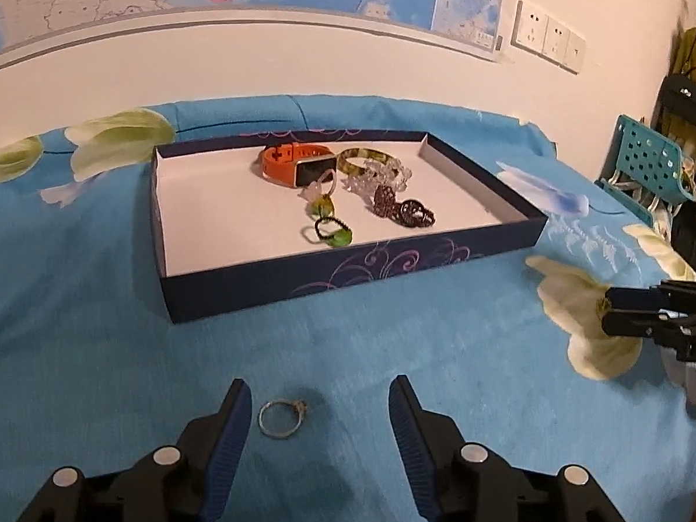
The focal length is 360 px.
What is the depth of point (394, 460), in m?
0.136
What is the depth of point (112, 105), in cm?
30.4
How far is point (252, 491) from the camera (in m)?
0.121
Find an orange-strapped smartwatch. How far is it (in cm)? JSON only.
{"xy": [294, 164], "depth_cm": 27.3}
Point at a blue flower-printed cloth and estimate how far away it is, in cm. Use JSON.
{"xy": [25, 346], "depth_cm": 14.6}
